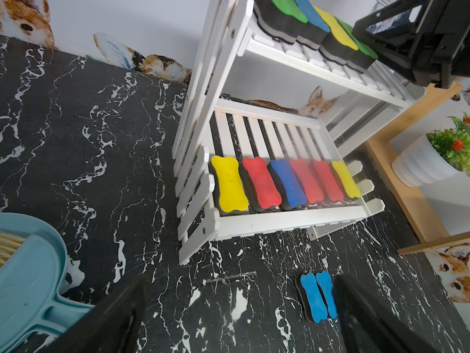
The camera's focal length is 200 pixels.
The vertical component of the dustpan at 19,305's offset from the gripper axis, in the wrist image, is 0.122m down.
The along-axis distance from the fingertips to the dustpan at 19,305 works out to 0.063m.
From the hand's current position, the dustpan at 19,305 is to the left.
